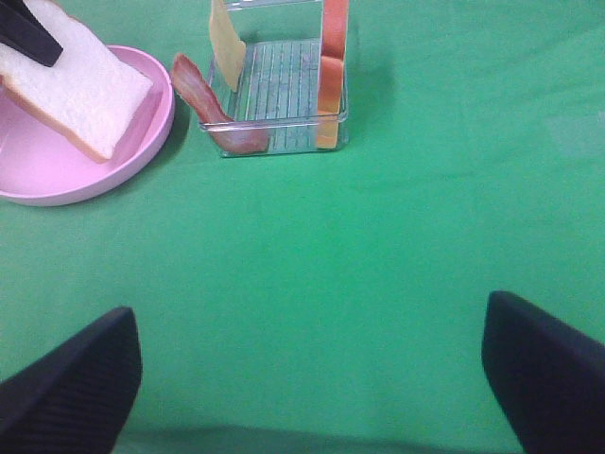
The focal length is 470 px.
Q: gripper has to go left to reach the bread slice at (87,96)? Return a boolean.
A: True
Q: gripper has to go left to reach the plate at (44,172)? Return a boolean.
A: True
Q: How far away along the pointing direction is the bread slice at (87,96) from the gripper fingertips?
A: 33.0 centimeters or so.
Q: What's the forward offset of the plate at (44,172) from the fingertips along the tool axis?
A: Roughly 33.8 centimeters.
